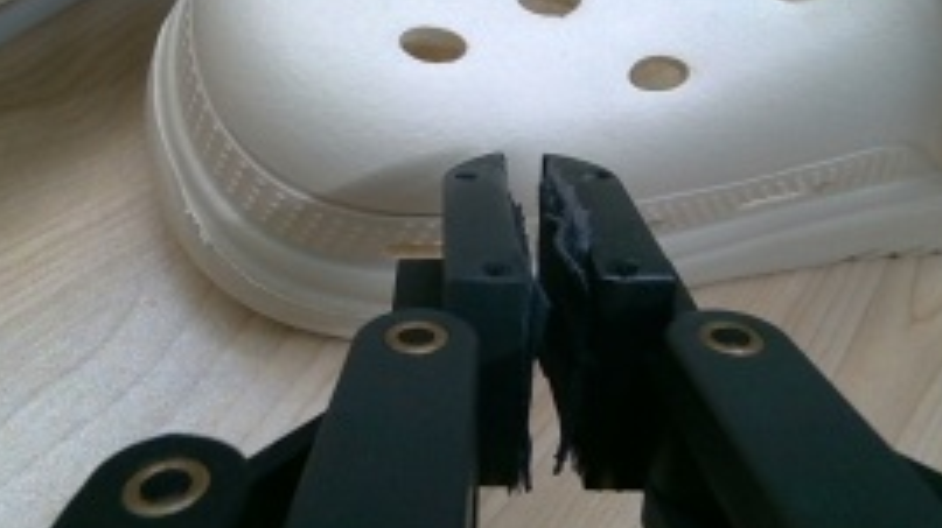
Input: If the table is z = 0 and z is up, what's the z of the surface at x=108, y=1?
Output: It's 0.0 inches up.
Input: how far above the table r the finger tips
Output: I'd estimate 2.1 inches.
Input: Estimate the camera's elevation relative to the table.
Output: The camera is at 5.9 inches.
